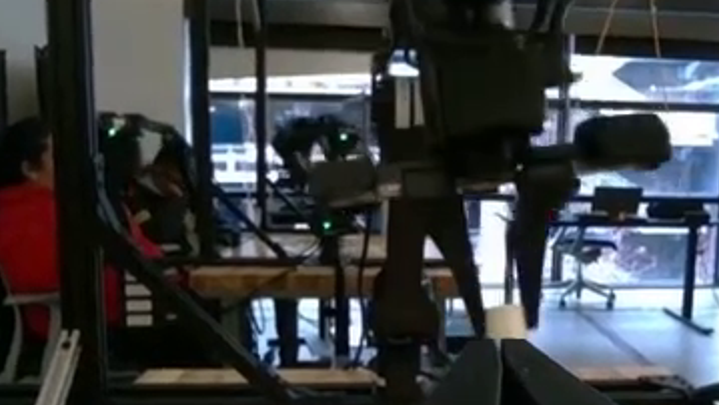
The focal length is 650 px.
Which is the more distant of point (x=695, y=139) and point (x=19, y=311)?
point (x=695, y=139)
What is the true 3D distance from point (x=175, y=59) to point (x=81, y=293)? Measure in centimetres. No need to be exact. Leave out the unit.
316
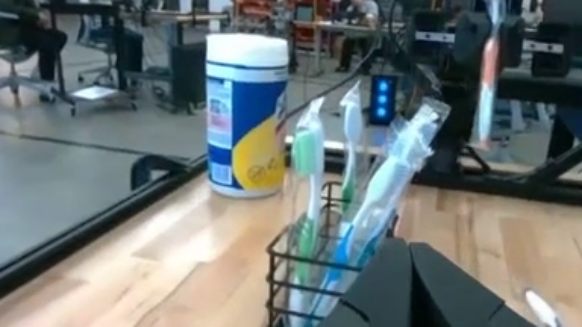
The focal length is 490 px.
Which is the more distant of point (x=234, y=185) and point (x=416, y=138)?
point (x=234, y=185)
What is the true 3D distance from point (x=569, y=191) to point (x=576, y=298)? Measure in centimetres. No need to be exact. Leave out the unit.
35
